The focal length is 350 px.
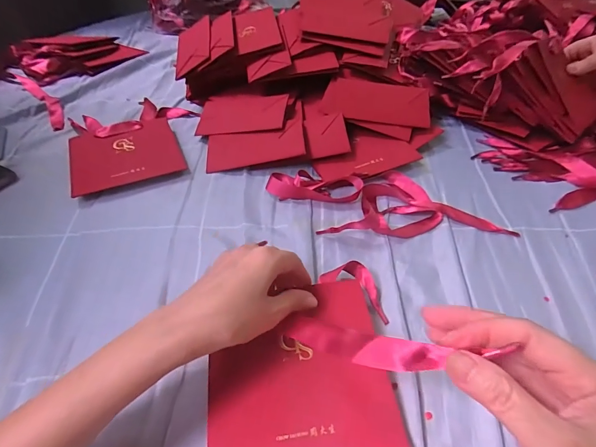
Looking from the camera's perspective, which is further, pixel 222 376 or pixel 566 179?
pixel 566 179

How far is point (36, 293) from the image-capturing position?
338 mm

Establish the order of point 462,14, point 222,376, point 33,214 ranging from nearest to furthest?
1. point 222,376
2. point 33,214
3. point 462,14

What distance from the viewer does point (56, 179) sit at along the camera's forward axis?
0.468m

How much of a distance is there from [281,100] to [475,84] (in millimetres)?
285

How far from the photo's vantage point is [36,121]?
22.07 inches

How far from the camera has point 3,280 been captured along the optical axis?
346 mm

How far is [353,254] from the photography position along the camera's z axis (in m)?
0.383

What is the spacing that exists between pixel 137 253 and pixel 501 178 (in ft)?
1.543

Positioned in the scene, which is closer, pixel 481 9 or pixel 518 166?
pixel 518 166

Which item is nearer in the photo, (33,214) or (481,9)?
(33,214)

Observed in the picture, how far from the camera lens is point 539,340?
0.572ft

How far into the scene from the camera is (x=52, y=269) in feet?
1.185

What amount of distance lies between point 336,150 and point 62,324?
0.366 metres

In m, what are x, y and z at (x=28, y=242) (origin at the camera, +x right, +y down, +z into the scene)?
(-0.302, 0.021, 0.390)

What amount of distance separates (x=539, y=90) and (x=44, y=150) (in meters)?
0.701

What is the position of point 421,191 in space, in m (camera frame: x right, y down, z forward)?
(0.159, -0.042, 0.449)

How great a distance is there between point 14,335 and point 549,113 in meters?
0.672

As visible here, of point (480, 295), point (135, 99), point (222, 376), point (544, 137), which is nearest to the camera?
point (222, 376)

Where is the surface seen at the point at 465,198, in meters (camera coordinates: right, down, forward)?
(0.214, -0.032, 0.444)

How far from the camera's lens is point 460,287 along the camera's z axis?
1.144 feet

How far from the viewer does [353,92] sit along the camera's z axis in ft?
1.696

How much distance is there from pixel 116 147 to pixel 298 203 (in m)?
0.274
